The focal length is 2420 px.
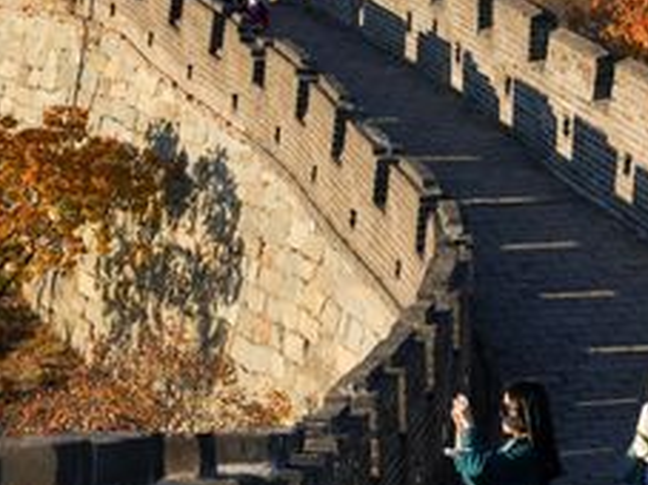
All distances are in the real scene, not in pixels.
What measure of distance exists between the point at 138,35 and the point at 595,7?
13338mm

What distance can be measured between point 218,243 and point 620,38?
350 inches

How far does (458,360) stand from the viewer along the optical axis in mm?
17097

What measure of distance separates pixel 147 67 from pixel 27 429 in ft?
18.7

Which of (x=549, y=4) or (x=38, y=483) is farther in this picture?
(x=549, y=4)

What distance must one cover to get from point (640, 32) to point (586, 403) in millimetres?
17510

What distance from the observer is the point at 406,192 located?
69.5 feet

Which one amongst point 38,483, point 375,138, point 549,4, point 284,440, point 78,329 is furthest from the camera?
point 549,4

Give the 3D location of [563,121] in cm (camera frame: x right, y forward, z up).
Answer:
(241, 2427, 122)

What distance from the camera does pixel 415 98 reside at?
27.6 meters

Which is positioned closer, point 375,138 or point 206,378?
point 375,138

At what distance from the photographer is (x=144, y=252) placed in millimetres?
31431

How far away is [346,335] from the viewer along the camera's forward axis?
23.9 meters

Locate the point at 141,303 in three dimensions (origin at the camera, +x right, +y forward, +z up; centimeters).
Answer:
(-239, 3165, -80)

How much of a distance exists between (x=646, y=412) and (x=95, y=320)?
20831 millimetres

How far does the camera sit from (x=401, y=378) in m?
13.7

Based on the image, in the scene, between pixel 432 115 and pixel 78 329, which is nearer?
pixel 432 115

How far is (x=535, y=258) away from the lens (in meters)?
21.3

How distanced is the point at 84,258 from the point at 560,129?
1075 cm

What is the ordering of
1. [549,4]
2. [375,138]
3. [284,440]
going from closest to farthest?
[284,440] < [375,138] < [549,4]

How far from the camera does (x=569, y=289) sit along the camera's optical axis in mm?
20397

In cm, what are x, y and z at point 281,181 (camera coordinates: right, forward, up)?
(-47, 2626, 67)

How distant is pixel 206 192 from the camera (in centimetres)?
2903
